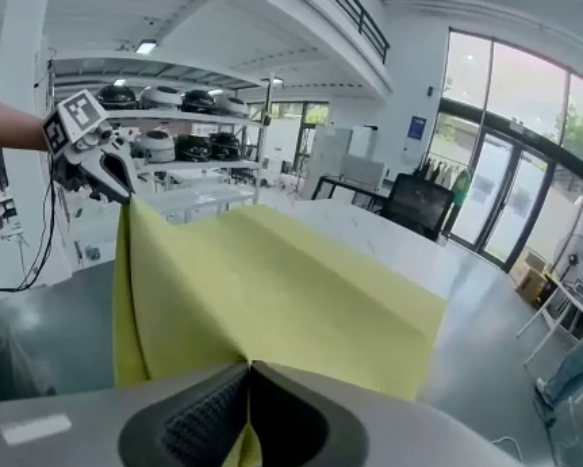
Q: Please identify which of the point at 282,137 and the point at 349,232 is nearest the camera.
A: point at 349,232
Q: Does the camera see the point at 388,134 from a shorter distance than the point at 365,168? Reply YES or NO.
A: NO
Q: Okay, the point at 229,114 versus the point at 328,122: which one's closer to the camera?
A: point at 229,114
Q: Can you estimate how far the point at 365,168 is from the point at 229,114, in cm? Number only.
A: 141
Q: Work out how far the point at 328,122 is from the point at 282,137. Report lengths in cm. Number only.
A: 150
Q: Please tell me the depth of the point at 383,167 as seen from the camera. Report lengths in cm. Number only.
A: 193
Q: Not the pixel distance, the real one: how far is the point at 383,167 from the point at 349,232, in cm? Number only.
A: 150
